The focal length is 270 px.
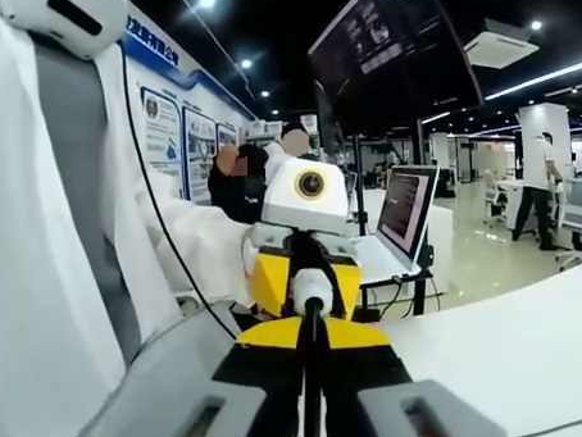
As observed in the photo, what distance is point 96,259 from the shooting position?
20.2cm

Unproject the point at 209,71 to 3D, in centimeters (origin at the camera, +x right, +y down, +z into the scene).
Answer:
(-109.7, -186.8, 300.5)

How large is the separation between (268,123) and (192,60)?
2068 mm

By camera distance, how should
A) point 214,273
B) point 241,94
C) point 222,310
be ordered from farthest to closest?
point 241,94
point 222,310
point 214,273

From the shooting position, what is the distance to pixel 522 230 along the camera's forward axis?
2.710m

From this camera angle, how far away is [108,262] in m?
0.221

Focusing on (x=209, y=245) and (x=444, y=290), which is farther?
(x=444, y=290)

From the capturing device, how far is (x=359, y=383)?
0.063 metres

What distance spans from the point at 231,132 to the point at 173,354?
3906 mm

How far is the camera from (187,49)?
241.1 centimetres

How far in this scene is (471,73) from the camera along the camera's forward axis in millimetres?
346

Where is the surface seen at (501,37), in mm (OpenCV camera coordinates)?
(2191, -1887, 1692)

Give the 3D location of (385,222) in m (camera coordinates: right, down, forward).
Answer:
(0.293, 0.014, 0.808)

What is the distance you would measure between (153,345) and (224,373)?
24.9cm

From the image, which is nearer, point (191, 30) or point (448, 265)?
point (448, 265)

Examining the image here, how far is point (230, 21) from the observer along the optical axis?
7.655 ft

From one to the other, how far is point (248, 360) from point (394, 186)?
0.797m

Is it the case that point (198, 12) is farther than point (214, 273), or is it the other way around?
point (198, 12)

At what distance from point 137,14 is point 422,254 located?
2523 mm

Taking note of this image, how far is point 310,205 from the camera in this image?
0.241 meters

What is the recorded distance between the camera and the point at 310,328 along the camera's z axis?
0.114m

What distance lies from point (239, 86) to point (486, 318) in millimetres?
4311

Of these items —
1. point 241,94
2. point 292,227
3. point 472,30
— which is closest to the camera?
point 292,227
